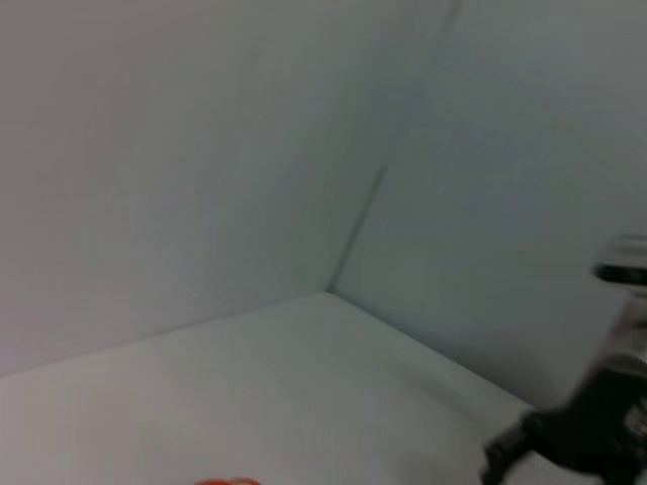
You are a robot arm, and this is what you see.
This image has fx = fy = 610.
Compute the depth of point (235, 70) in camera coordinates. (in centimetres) Roughly 54 cm.
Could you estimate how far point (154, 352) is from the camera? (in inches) Point (154, 352) sits about 24 in away.
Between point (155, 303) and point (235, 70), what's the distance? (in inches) That's roughly 9 in.
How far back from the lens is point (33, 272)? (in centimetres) That's 47 cm.
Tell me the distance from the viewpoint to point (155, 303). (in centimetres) 61 cm or so.
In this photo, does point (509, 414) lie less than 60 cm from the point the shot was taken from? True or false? False
